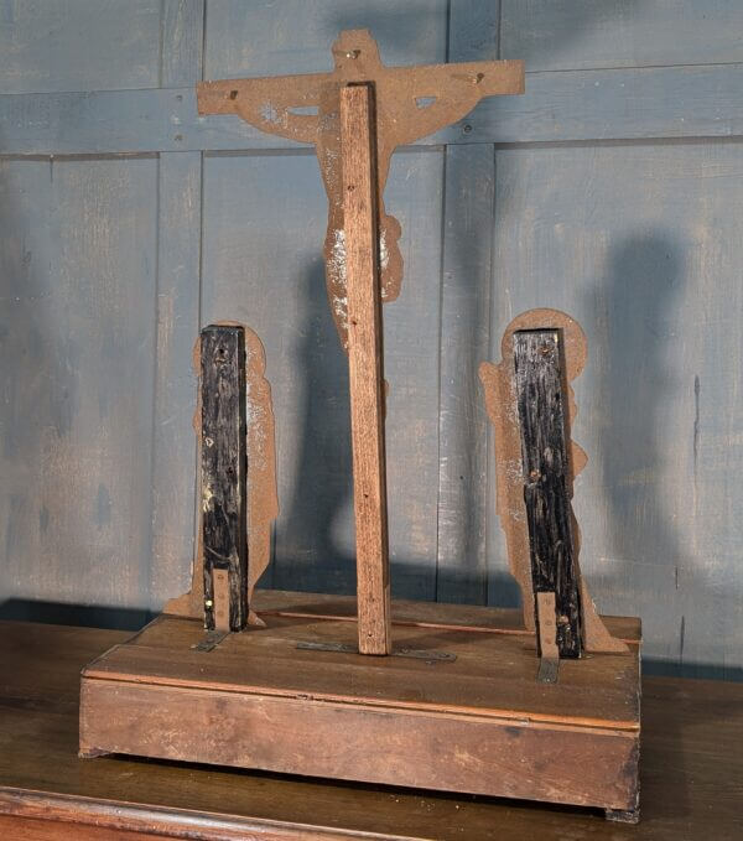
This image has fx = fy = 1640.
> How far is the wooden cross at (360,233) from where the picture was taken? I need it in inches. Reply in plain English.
Along the camera's viewing axis, the wooden cross at (360,233) is 65.6 in out.
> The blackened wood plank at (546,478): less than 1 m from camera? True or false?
false
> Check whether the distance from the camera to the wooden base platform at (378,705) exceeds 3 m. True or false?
false
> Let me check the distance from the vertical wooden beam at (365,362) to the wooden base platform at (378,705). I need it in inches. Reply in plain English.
The direct distance between the vertical wooden beam at (365,362) and the wooden base platform at (378,705) works out to 13.7 in.
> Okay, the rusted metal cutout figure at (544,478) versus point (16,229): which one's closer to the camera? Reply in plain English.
The nearer to the camera, of the rusted metal cutout figure at (544,478) and point (16,229), is the rusted metal cutout figure at (544,478).
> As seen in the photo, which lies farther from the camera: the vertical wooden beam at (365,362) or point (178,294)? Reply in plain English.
Of the vertical wooden beam at (365,362) and point (178,294), the more distant from the viewpoint is point (178,294).
